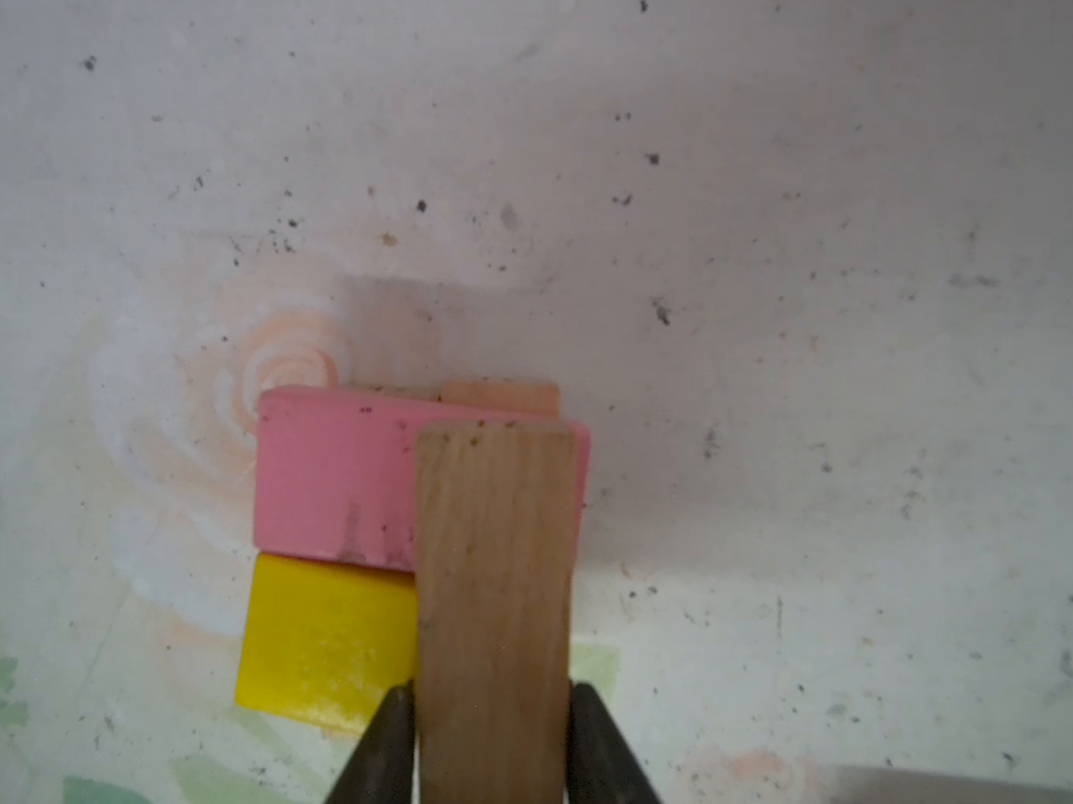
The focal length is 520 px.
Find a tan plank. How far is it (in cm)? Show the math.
Location: (496, 471)
Endpoints: (418, 638), (568, 638)
Size in pixels = 568 - 418 = 150 px
True size ~ 2.3 cm
Distance = focal length * true size / size in pixels = 520 * 2.3 / 150 = 8.0 cm
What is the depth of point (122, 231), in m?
0.120
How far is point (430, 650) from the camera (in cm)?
8.2
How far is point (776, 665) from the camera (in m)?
0.127
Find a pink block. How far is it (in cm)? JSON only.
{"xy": [335, 458], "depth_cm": 9.5}
